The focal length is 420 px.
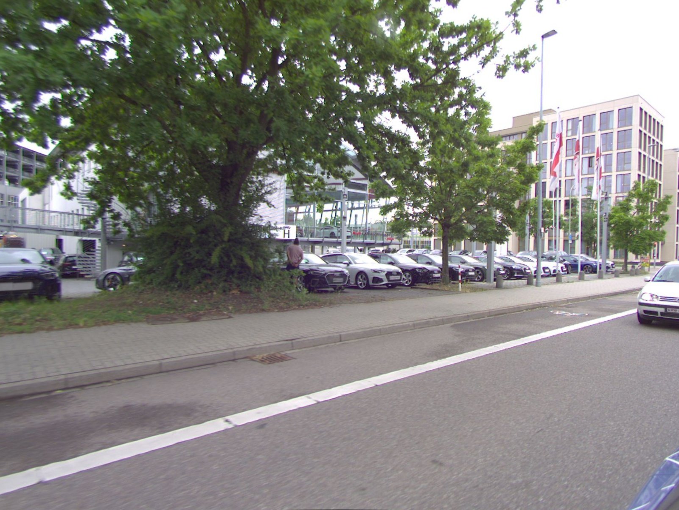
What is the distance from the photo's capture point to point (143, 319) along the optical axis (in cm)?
764

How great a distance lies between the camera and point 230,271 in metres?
10.3

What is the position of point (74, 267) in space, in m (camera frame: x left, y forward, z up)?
(16.86, 26.79, -0.76)

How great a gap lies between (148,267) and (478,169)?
10.1m

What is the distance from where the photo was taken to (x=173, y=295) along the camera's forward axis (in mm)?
9120

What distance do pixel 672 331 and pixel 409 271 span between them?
1017 cm

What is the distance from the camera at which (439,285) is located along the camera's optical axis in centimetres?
1567

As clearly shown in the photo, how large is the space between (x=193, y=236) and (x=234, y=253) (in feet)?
3.11

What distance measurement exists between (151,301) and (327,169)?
316 inches

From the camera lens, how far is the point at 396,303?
1097 centimetres

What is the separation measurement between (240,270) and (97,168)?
14.3ft

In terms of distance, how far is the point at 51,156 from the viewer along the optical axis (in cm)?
1132

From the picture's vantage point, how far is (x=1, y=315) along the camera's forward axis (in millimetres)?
6975

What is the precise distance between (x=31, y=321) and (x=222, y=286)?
370cm

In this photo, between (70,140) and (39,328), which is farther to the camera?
(70,140)

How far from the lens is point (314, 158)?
34.2 feet

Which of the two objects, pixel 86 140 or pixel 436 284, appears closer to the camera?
pixel 86 140

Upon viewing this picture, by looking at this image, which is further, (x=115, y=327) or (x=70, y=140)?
(x=70, y=140)

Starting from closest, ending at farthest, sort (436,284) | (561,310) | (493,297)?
1. (561,310)
2. (493,297)
3. (436,284)

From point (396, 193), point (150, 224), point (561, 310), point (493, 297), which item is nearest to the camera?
point (150, 224)

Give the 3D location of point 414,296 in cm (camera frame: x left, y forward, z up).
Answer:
(-223, 1251, -120)

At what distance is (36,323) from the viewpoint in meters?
6.75

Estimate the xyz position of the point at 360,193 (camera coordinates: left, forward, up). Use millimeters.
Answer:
(-2146, 42613, 6006)
